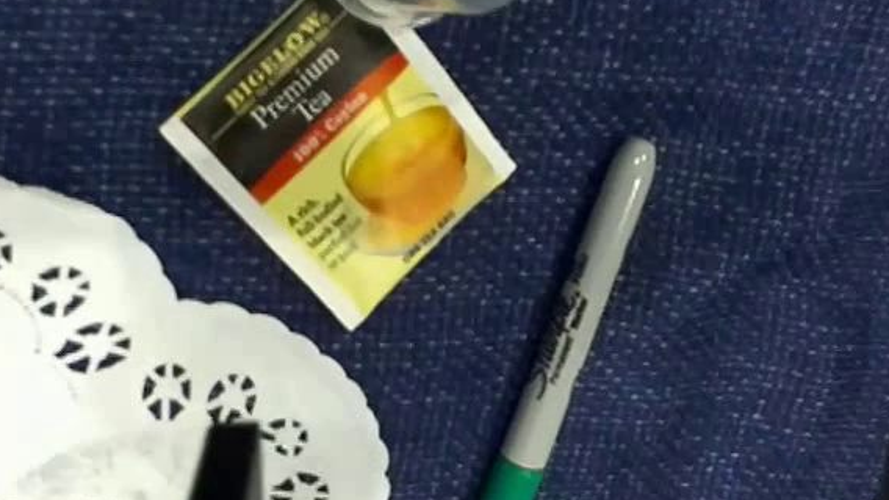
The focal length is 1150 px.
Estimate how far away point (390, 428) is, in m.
0.283
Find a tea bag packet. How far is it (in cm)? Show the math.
Position in the image: (343, 159)
Edge pixels: (251, 48), (437, 242)
Size in pixels = sqrt((437 - 251)^2 + (242 - 48)^2) = 269 px
Actual size ≈ 6.1 cm
Depth = focal length * actual size / size in pixels = 1150 * 6.1 / 269 = 26.1 cm
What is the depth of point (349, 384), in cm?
27.1
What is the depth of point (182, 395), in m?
0.266
